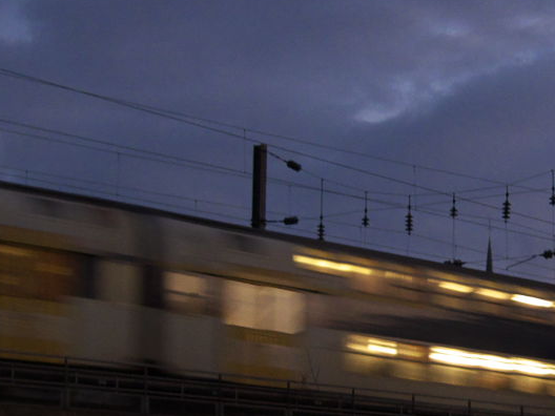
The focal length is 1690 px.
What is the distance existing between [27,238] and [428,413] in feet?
29.6

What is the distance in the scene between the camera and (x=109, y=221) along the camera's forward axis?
3032cm

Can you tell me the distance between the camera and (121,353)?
3024 centimetres

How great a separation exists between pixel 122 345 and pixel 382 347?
5925 mm

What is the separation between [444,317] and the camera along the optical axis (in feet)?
114

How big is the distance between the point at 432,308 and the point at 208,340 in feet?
18.2

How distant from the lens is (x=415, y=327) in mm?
34243

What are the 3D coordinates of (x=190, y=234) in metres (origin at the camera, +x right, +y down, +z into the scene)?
(-1.55, 0.50, 31.36)

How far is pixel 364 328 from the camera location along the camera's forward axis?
110 ft

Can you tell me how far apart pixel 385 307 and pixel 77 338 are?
699 centimetres

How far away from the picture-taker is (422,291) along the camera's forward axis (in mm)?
34477

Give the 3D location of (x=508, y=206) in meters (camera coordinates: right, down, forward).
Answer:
(6.43, -0.06, 47.02)

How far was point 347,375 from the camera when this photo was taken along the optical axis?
33076 mm

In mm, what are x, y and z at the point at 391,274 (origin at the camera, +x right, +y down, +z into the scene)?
(2284, 1338, 33986)

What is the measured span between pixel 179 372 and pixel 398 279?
5.49m

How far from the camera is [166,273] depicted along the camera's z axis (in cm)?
3087

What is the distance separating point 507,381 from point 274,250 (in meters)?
6.89

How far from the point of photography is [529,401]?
3681cm
